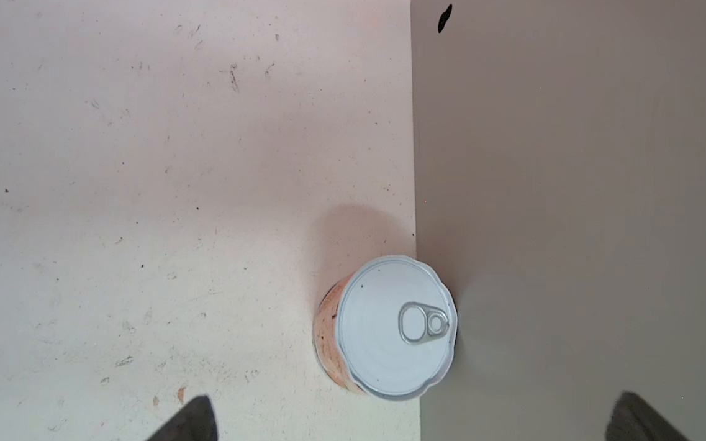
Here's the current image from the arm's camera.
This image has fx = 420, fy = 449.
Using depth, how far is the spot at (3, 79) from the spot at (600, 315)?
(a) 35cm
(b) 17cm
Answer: (a)
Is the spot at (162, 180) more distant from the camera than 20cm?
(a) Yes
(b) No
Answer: (a)
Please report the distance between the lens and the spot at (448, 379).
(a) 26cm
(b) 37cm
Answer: (a)
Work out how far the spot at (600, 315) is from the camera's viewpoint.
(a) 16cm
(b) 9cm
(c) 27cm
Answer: (a)
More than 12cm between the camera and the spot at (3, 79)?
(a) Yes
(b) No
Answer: (a)
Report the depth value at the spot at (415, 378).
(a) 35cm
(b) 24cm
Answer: (b)
